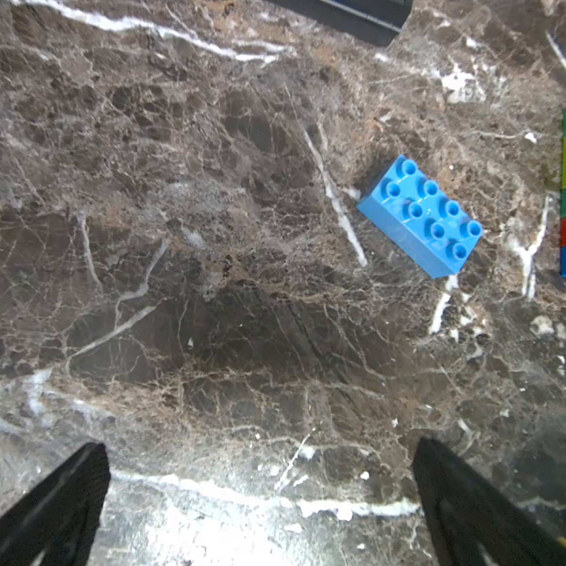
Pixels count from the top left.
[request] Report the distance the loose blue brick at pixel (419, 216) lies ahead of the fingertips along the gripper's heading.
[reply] 10.5 cm
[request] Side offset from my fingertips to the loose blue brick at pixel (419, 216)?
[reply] 8.8 cm right
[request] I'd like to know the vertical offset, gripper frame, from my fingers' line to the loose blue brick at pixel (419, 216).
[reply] 3.7 cm up
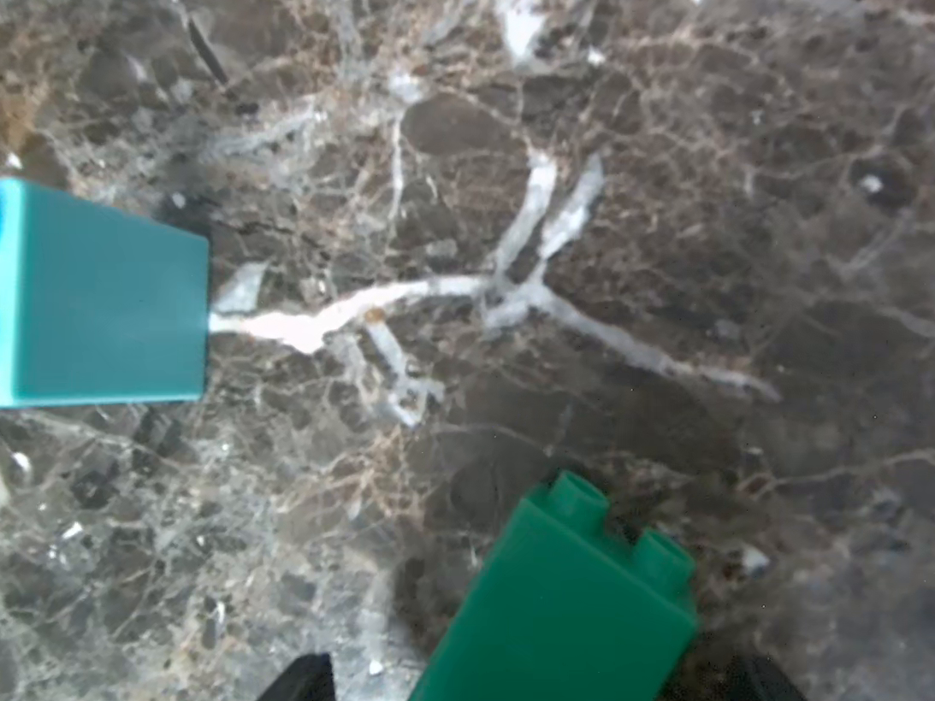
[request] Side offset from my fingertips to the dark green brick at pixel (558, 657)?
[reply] 0.5 cm right
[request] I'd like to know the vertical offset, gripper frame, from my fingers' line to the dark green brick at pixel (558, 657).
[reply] 0.7 cm up
